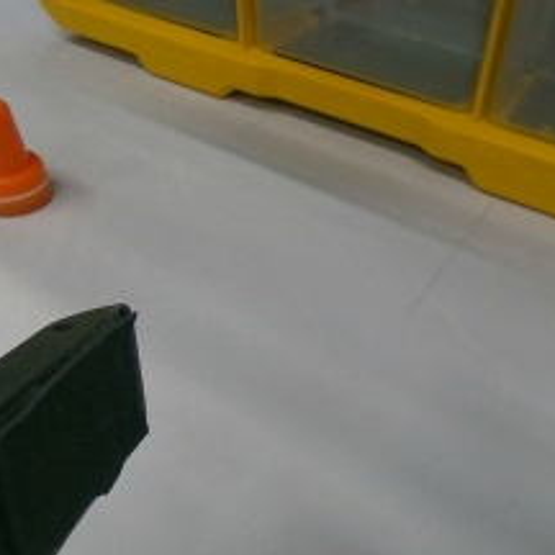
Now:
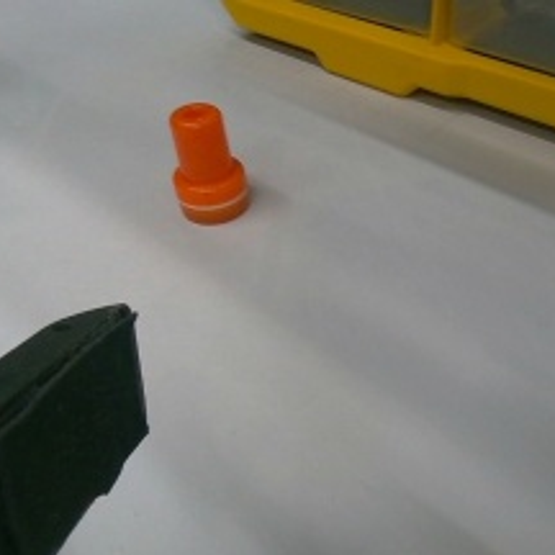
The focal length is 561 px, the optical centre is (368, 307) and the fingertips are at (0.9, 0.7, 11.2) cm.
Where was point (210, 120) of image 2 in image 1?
out of view
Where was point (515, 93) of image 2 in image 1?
[316, 93]
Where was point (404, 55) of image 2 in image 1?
[216, 57]
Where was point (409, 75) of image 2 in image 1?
[224, 77]
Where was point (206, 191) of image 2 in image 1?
out of view
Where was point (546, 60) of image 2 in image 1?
[345, 63]
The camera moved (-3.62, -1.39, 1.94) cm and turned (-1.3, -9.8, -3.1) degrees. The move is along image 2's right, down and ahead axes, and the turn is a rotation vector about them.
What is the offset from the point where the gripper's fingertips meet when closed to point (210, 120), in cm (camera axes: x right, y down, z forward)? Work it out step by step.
Match in image 1: out of view, so can't triangulate
Depth ≈ 18.5 cm
Right of the camera = (x - centre x) * depth / focal length = (210 - 368) * 18.5 / 561 = -5.2 cm
Down from the camera = (y - centre y) * depth / focal length = (120 - 307) * 18.5 / 561 = -6.2 cm
Offset = (right, down, depth) - fingertips = (-5.2, -6.2, 18.5) - (0.9, 0.7, 11.2) = (-6.1, -6.9, 7.3) cm
Would the fingertips close on that exact spot? no
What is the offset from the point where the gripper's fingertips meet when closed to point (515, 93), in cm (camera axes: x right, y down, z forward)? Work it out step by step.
Match in image 1: (316, 93)
Lens distortion: small
Corrected for the turn = (316, 93) rotated by (1.3, 9.8, 3.1) degrees = (424, 78)
Parallax in x = 424 - 515 = -91 px
Pixels from centre = 424 - 368 = 56 px
Depth = (focal length * move right - pixels from centre * move ahead) / parallax = (561 * (-3.62) - 56 * 1.94) / (-91) = (-2030.82 - 108.64) / (-91) = -2139.46 / (-91) = 23.5 cm
Right of the camera = (x - centre x) * depth / focal length = (515 - 368) * 23.5 / 561 = 6.2 cm
Down from the camera = (y - centre y) * depth / focal length = (93 - 307) * 23.5 / 561 = -9.0 cm
Offset = (right, down, depth) - fingertips = (6.2, -9.0, 23.5) - (0.9, 0.7, 11.2) = (5.3, -9.7, 12.3) cm
Would the fingertips close on that exact spot? no
